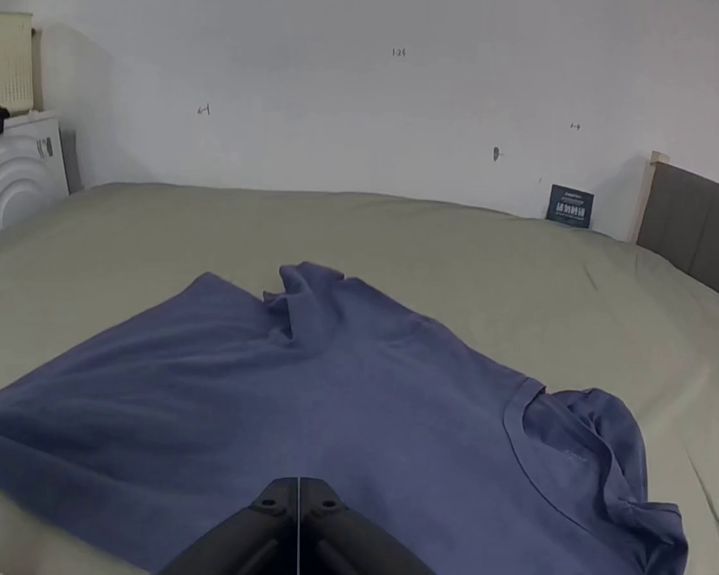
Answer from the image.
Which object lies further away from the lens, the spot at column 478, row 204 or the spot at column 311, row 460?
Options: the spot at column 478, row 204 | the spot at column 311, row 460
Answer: the spot at column 478, row 204
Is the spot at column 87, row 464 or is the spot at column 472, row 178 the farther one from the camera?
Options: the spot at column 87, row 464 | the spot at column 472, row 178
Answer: the spot at column 472, row 178
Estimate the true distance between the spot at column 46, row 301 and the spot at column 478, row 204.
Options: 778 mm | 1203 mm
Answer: 1203 mm
